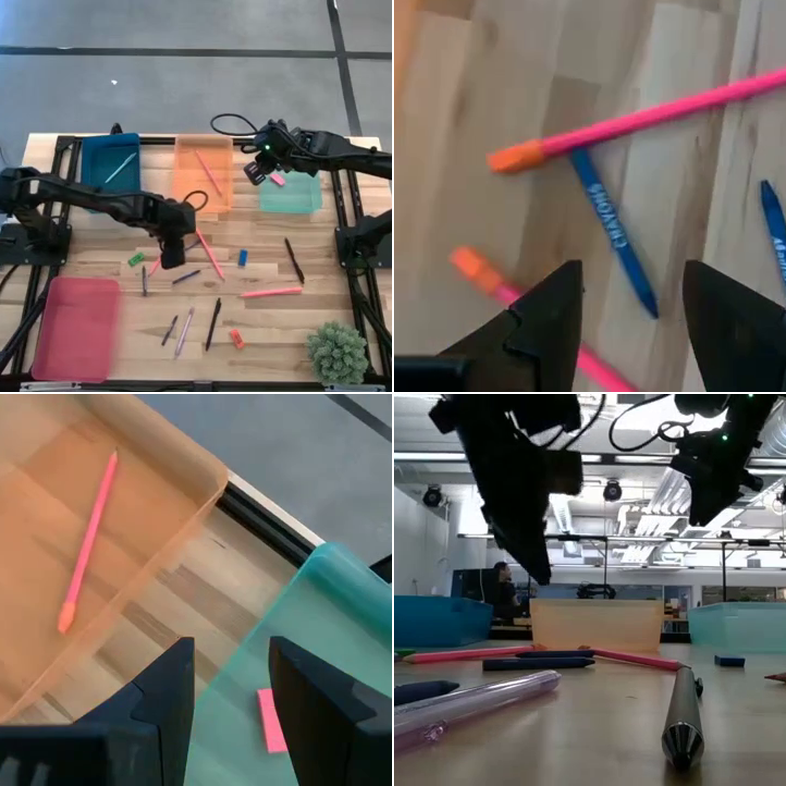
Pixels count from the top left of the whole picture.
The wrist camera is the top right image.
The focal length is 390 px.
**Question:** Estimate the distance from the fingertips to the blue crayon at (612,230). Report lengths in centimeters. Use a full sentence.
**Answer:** The blue crayon at (612,230) lies roughly 7.3 centimeters from the fingertips.

